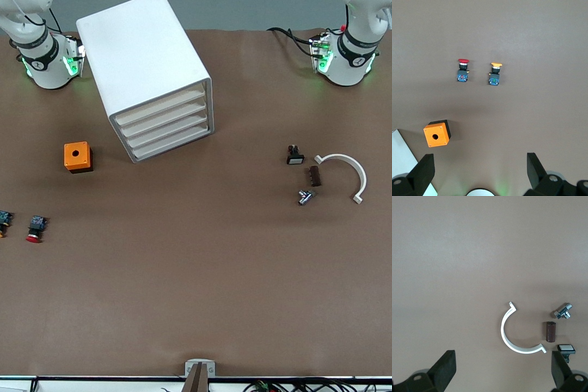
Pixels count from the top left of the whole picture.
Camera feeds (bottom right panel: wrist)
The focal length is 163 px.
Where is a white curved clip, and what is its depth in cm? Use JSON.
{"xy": [511, 345], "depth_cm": 52.6}
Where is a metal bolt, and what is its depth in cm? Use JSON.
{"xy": [563, 310], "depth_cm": 50.5}
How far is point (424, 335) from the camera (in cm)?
52.6
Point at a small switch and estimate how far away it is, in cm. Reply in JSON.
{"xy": [566, 348], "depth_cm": 52.5}
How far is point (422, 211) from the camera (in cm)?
45.4
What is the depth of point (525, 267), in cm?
49.2
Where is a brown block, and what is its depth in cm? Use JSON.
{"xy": [551, 332], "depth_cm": 51.1}
